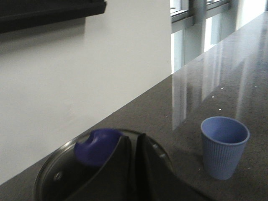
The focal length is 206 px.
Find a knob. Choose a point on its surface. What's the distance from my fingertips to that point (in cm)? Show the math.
Where the fingertips would meet: pixel (133, 150), depth: about 11.6 cm
Knob: pixel (98, 147), depth: about 24.1 cm
Forward = object depth - fingertip depth = 24.1 - 11.6 = 12.5 cm
Right of the fingertips: about -4.1 cm
Down from the fingertips: about 3.1 cm
Straight-line distance = sqrt(forward^2 + right^2 + down^2) = sqrt(12.5^2 + (-4.1)^2 + 3.1^2) = 13.5 cm
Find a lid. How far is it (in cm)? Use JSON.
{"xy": [50, 168], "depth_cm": 27.3}
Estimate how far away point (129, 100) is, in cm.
69.1
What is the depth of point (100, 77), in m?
0.560
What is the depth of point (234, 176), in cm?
41.5
